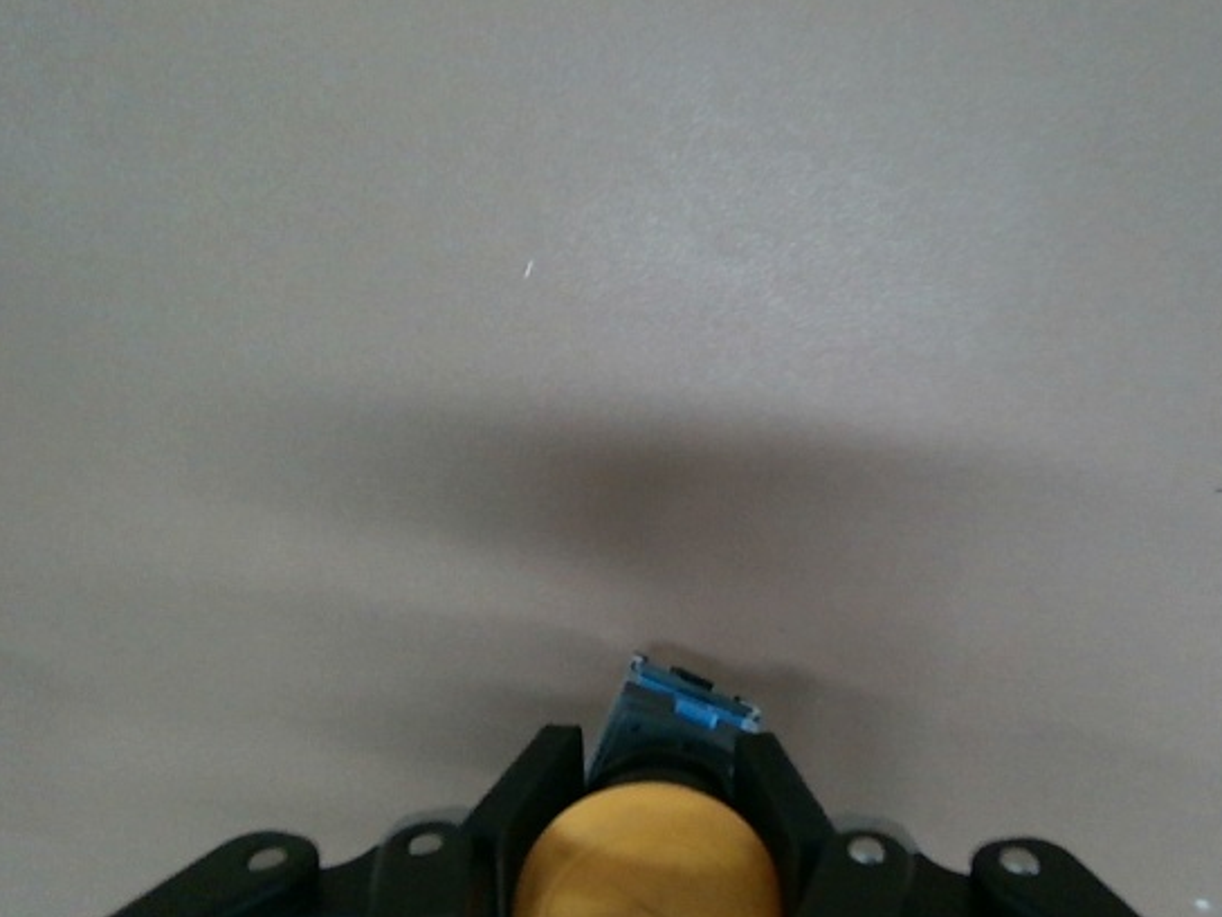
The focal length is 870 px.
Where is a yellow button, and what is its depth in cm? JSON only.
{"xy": [650, 897], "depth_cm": 11.2}
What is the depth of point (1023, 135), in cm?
19.8
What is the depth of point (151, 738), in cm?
21.6
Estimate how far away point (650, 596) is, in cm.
21.1
